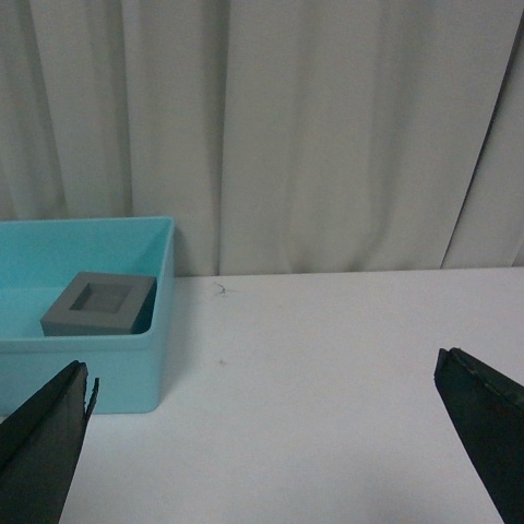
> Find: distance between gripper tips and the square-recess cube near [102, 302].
14.7 inches
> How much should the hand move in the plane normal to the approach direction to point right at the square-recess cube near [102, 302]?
4.8 inches left, then 7.5 inches down
